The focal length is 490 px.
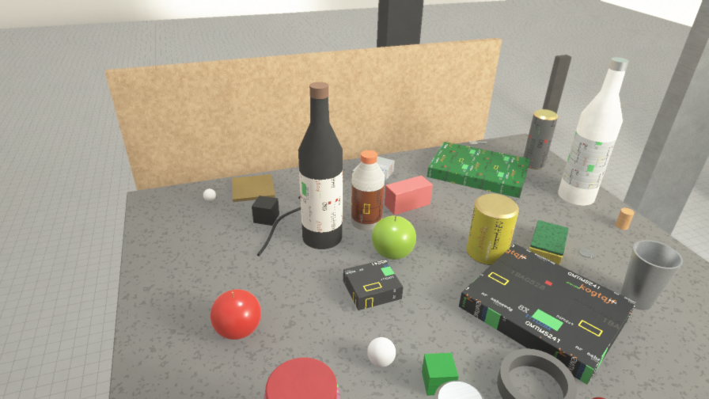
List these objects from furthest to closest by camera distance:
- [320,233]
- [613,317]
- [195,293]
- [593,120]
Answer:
[593,120], [320,233], [195,293], [613,317]

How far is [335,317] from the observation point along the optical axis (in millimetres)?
761

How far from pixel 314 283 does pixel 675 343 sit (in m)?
0.562

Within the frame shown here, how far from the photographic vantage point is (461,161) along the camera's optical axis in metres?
1.133

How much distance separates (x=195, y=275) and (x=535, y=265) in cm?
58.0

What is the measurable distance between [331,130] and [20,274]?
1.495 metres

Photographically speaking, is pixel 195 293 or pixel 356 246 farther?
pixel 356 246

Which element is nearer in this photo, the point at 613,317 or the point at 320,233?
the point at 613,317

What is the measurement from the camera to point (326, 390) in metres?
0.514

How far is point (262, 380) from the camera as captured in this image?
2.179ft

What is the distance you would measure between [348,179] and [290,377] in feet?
2.074

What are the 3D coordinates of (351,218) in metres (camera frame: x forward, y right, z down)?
(0.962, -0.005, 0.037)

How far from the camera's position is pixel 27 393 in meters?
1.316

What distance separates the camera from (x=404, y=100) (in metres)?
1.384

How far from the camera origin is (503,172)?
109.7 centimetres

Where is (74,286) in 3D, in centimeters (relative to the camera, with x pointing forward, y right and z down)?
(165.8, -95.4, 29.5)

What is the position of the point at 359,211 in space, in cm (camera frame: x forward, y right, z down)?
(93.0, 1.0, 2.3)

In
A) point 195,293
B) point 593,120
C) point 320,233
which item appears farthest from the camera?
point 593,120

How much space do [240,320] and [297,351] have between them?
95 millimetres

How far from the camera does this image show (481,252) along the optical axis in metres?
0.857

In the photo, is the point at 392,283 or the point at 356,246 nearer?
the point at 392,283

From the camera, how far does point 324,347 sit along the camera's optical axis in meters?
0.712

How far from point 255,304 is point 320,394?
23.3 centimetres
